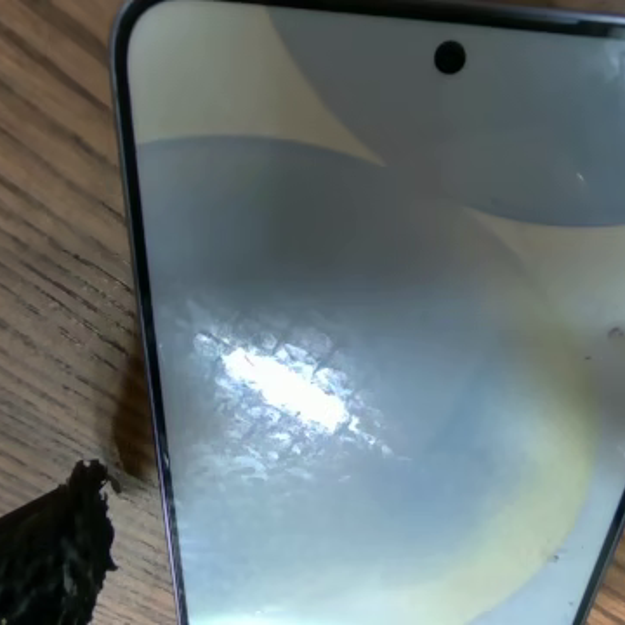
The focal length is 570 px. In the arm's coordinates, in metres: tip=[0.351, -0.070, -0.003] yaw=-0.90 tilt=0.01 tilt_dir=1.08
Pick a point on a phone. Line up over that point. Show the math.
Phone: at (443, 181)
Going straight down, the gripper lands at: (376, 513)
Offset right in the picture ~ 0.008 m
Offset up in the picture ~ 0.056 m
Picture right, in the arm's axes = (cos(yaw), sin(yaw)) = (cos(-0.90), sin(-0.90)) = (0.622, -0.783)
Picture up, in the arm's axes = (-sin(yaw), cos(yaw)) = (0.783, 0.622)
Move = offset right * picture right + offset up * picture up = 0.008 * (0.622, -0.783) + 0.056 * (0.783, 0.622) = (0.049, 0.029) m
New position = tip + move = (0.351, -0.070) + (0.049, 0.029) = (0.400, -0.041) m
Distance to move = sqrt(0.049**2 + 0.029**2) = 0.057 m
Lined up before the move (within 0.02 m)? 0.057 >= 0.02, so no
